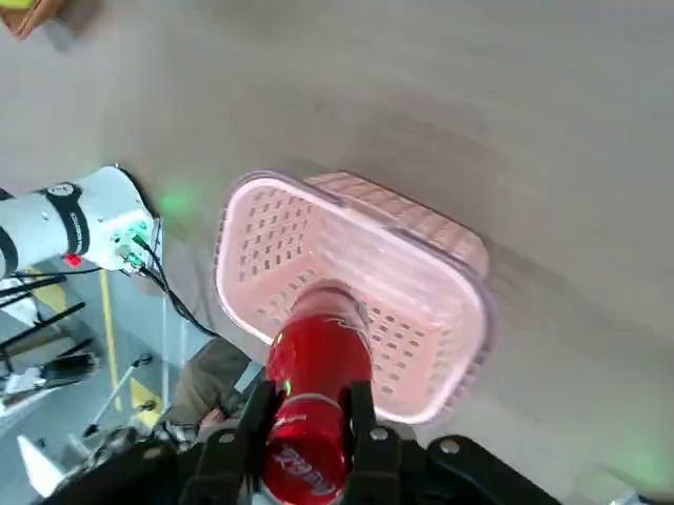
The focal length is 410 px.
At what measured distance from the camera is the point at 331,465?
11.9 centimetres

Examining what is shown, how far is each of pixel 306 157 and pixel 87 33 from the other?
454mm

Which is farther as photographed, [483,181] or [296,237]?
[296,237]

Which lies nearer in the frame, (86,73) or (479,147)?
(479,147)

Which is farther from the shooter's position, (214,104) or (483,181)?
(214,104)

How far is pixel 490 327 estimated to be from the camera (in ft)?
1.125

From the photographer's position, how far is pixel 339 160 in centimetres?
53.9

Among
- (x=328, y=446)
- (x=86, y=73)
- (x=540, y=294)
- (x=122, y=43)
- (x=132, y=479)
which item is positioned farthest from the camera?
(x=86, y=73)

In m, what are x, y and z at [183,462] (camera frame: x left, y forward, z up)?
(0.040, 0.106, -0.055)

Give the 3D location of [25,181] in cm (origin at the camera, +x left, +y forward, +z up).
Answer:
(74.9, 96.9, 17.5)

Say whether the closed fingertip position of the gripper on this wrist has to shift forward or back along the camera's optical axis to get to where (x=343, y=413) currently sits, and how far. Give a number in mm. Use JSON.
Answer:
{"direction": "back", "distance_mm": 21}

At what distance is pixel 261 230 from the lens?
1.600ft

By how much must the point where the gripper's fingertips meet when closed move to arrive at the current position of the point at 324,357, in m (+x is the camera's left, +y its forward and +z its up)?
(-0.003, 0.007, 0.013)

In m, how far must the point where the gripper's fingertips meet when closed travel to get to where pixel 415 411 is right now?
0.308

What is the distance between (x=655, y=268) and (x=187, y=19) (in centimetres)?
65.4

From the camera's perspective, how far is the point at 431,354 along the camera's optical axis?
51.3 cm

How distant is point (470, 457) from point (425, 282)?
45.3 centimetres

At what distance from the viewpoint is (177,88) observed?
2.053 feet

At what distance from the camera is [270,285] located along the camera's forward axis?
531 mm

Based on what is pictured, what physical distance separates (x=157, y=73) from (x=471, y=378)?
2.046 ft

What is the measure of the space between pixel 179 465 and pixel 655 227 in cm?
46.8

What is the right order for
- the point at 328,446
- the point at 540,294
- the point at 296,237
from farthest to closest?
the point at 296,237 → the point at 540,294 → the point at 328,446

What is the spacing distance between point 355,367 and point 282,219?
1.209 ft

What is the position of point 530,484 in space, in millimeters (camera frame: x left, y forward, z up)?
(-42, 88, -50)

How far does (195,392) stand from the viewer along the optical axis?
5.006ft

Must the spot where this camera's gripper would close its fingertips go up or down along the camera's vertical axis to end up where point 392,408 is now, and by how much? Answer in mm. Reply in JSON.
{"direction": "down", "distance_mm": 117}

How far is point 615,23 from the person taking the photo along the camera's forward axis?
355mm
